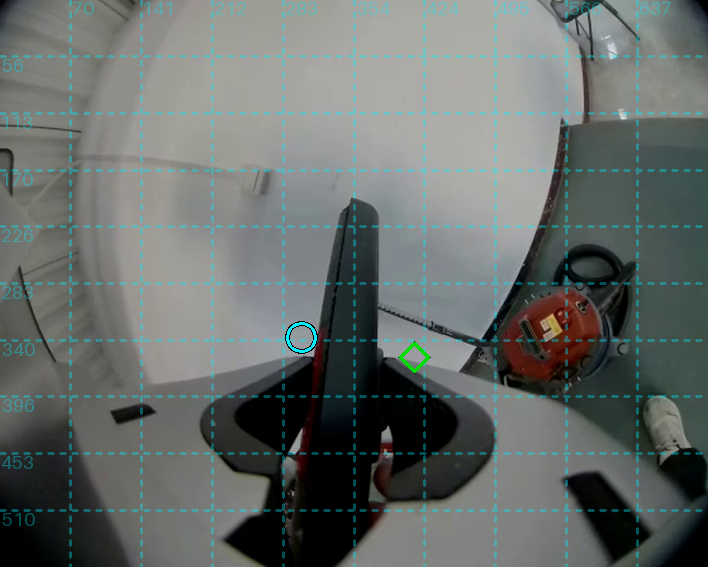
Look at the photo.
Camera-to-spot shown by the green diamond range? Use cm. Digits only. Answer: 93.6
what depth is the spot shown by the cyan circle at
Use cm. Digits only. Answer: 82.1
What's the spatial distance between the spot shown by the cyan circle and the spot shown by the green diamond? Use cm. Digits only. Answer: 57.1
